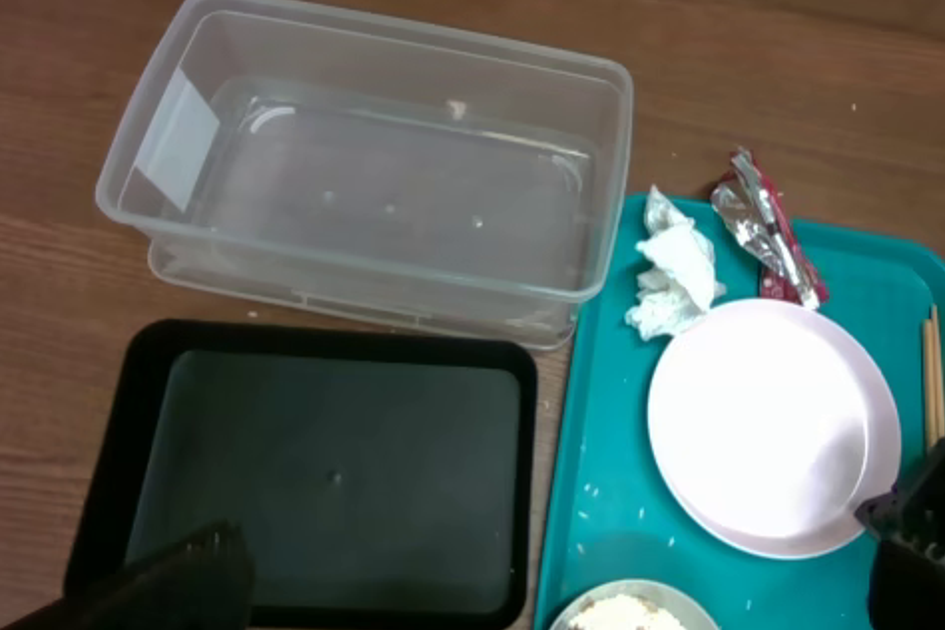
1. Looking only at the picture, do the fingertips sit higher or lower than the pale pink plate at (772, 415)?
lower
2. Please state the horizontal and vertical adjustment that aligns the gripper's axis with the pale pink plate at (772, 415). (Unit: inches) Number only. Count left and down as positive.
-6.1, 7.8
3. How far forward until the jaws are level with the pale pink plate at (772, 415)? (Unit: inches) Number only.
13.1
